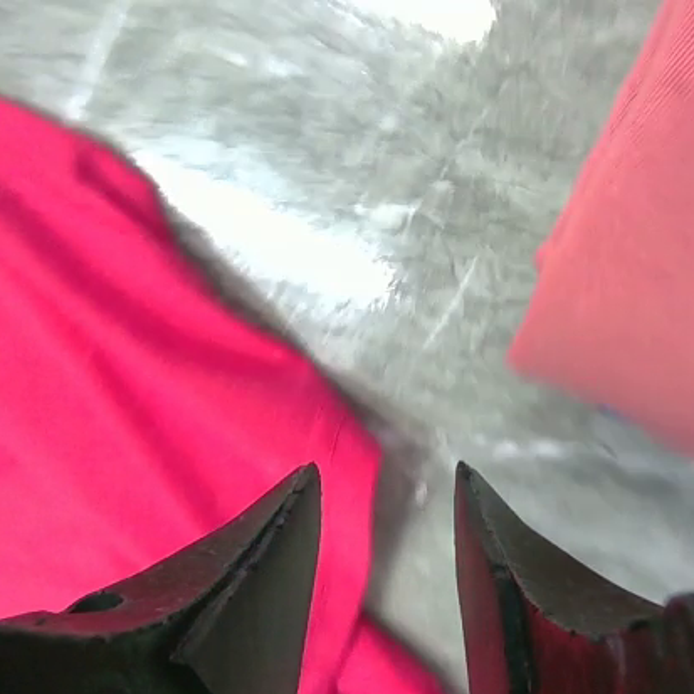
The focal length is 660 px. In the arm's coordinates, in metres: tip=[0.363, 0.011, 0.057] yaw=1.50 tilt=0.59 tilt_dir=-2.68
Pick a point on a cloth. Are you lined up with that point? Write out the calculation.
Cloth: at (68, 412)
Spot straight below the gripper: (445, 405)
Gap right in the image ≈ -0.135 m
Gap up in the image ≈ -0.017 m
Image right, in the arm's axes = (cos(yaw), sin(yaw)) = (cos(1.50), sin(1.50)) = (0.071, 0.997)
Image up, in the arm's axes = (-sin(yaw), cos(yaw)) = (-0.997, 0.071)
Move = gap right * image right + gap up * image up = -0.135 * (0.071, 0.997) + (-0.017) * (-0.997, 0.071) = (0.007, -0.136) m
New position = tip + move = (0.363, 0.011) + (0.007, -0.136) = (0.370, -0.125) m
Length of the move = sqrt(0.007^2 + (-0.136)^2) = 0.136 m
Lined up (within 0.02 m)? 0.136 >= 0.02, so no
